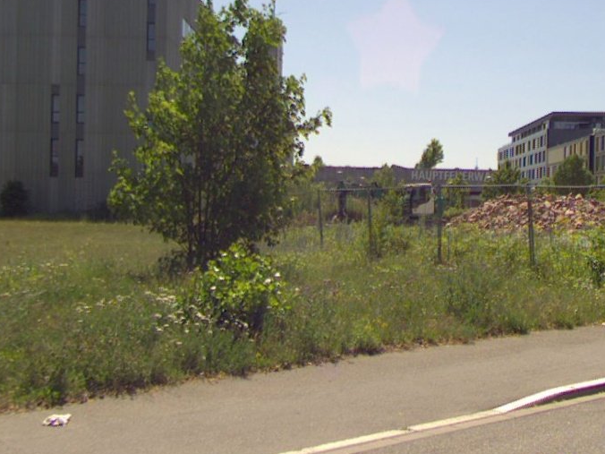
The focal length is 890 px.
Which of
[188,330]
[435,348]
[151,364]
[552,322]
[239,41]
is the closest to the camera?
[151,364]

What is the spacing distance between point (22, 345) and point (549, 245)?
1333 centimetres

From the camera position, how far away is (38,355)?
7344mm

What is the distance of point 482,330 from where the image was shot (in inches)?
414

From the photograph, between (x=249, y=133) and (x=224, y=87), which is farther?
(x=224, y=87)

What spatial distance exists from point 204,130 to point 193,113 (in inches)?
22.0

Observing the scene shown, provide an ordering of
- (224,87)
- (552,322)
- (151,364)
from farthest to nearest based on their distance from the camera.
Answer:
(224,87), (552,322), (151,364)

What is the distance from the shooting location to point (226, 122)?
1687 cm

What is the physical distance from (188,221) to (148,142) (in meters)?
1.88

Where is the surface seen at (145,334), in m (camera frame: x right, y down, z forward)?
(-1.43, 0.94, 8.15)

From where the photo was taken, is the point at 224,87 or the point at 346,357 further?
the point at 224,87

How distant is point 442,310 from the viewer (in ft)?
36.6

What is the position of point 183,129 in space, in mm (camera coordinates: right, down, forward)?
(-2226, -1762, 16647)

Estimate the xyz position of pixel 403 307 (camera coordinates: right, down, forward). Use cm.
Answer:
(121, 93, 1061)

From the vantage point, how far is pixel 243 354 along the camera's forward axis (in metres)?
8.24

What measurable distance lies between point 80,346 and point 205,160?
9044 millimetres

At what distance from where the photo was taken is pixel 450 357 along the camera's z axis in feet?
29.7

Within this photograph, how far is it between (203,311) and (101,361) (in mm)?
1691

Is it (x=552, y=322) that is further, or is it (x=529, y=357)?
(x=552, y=322)

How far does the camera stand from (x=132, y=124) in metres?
16.9

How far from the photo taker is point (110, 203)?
635 inches

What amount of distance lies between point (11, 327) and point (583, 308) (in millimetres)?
7600

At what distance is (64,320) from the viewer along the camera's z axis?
9.82 metres
